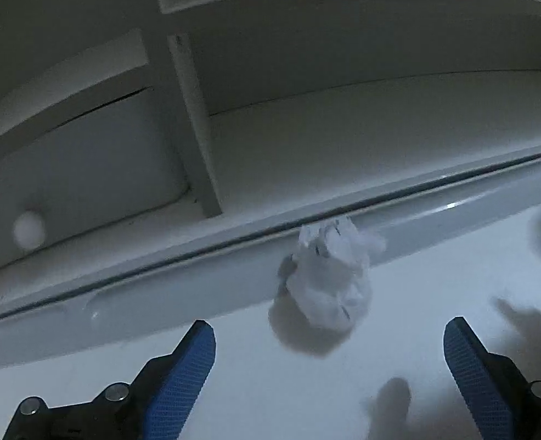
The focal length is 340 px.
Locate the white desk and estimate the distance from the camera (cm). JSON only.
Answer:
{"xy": [269, 427], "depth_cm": 12.4}

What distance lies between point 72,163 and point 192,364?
0.163 metres

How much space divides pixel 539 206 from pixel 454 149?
82mm

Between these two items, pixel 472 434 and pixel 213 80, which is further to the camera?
pixel 213 80

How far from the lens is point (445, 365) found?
4.98 inches

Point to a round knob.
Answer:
(29, 227)

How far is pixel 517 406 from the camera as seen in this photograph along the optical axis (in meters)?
0.057

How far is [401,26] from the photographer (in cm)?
30.1

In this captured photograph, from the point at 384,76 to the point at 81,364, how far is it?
15.04 inches

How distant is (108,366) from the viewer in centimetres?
15.6

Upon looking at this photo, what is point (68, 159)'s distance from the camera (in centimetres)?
19.1

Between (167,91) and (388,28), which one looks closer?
(167,91)

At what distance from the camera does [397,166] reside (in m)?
0.228

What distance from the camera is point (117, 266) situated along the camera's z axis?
204mm

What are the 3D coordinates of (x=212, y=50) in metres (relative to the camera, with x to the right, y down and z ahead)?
(-0.059, -0.158, 0.287)

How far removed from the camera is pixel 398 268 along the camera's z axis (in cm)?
16.9

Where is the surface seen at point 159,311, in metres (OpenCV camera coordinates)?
(-0.064, 0.050, 0.178)

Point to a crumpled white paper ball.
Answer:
(332, 276)

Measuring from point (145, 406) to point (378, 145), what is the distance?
0.238 meters

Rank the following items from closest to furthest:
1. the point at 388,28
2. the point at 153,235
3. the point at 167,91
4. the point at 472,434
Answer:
the point at 472,434, the point at 167,91, the point at 153,235, the point at 388,28
